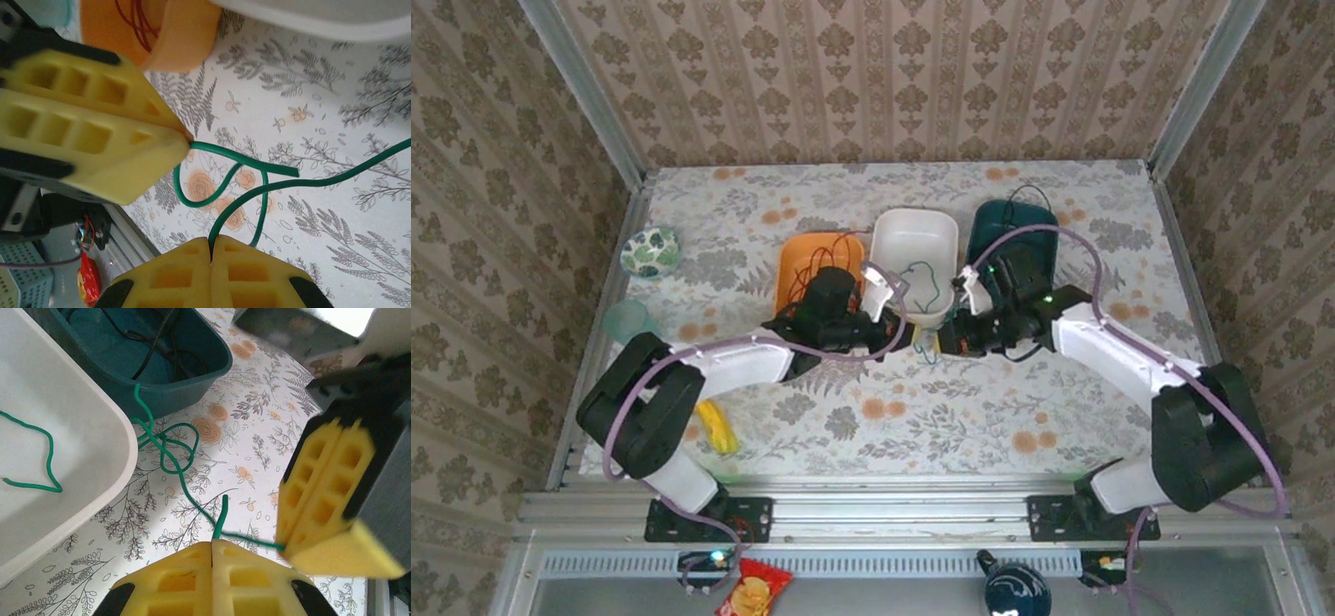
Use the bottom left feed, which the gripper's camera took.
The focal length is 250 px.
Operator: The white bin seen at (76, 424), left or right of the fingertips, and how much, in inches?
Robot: left by 4
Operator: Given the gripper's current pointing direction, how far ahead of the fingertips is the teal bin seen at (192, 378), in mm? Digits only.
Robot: 166
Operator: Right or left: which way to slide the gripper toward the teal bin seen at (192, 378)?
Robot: left
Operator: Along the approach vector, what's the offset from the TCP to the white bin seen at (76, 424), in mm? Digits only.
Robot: 126
